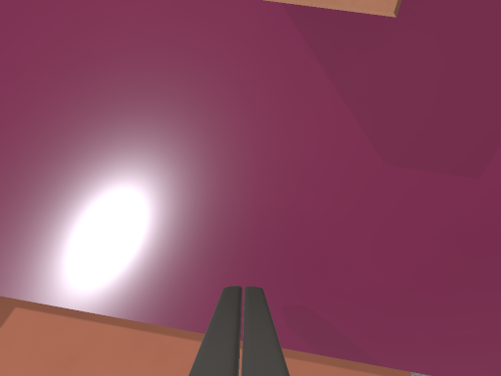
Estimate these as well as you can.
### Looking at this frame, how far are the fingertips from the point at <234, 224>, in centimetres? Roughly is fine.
3

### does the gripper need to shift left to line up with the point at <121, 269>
yes

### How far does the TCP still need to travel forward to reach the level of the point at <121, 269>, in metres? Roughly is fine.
0.02

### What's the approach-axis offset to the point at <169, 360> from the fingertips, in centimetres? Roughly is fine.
13

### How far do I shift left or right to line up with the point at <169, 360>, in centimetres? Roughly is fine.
8 left

